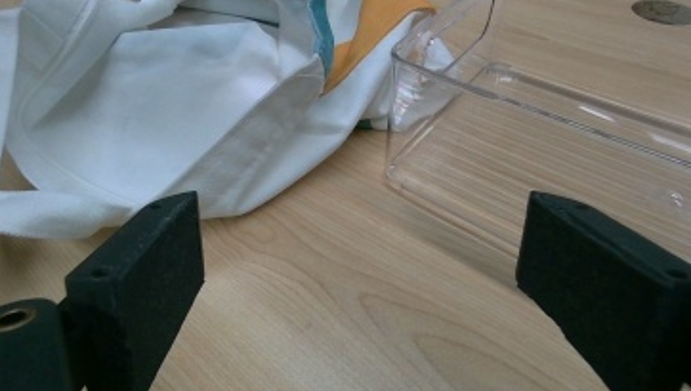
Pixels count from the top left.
Operator: Give the depth of pixel (396,344) relative to the camera. In centimeters, please. Answer in JSON.
Robot: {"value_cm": 17.2}
Operator: Of pixel (424,205) and pixel (638,321), which one is farther from the camera? Answer in JSON.
Robot: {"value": "pixel (424,205)"}
Operator: camera to pixel (617,60) distance pls
In centimeters, please. Answer in JSON.
Robot: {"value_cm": 31.6}
Operator: Pixel (317,163) nearer to the lens than pixel (344,50)? Answer in JSON.
Robot: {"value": true}
Operator: How far back from the lens is pixel (44,279) (centimeters)? Answer in JSON.
Robot: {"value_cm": 18.8}
